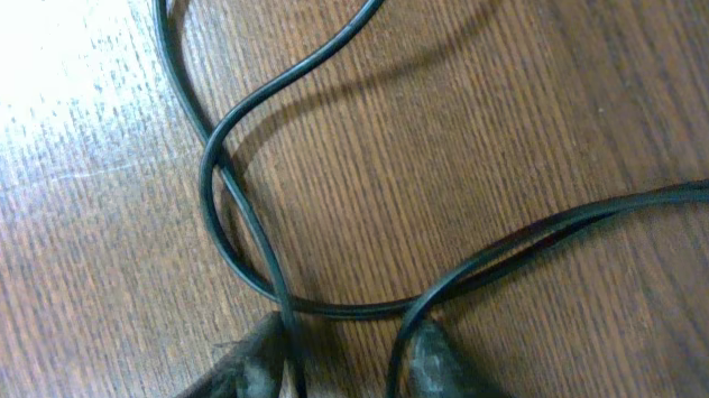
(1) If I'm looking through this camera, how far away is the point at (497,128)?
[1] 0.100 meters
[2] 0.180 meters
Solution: [1]
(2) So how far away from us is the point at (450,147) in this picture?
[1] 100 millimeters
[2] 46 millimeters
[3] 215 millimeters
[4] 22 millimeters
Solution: [1]
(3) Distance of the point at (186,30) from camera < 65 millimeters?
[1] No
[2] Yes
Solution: [1]
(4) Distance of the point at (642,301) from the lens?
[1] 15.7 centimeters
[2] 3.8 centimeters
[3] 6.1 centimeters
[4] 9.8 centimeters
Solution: [4]
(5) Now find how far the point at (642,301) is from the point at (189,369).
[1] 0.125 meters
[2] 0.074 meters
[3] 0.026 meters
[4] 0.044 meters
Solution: [1]
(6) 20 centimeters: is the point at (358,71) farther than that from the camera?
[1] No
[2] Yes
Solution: [1]
